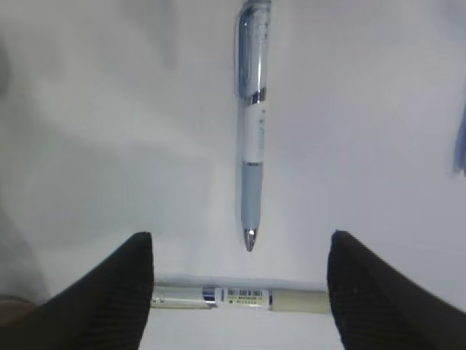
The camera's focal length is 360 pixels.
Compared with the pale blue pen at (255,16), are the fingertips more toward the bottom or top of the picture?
Bottom
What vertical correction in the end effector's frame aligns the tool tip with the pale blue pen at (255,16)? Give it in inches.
Up by 3.0 in
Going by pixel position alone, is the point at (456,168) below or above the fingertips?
Above
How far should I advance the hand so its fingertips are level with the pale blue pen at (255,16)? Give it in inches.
Around 3.7 in
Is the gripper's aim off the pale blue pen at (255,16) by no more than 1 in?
No
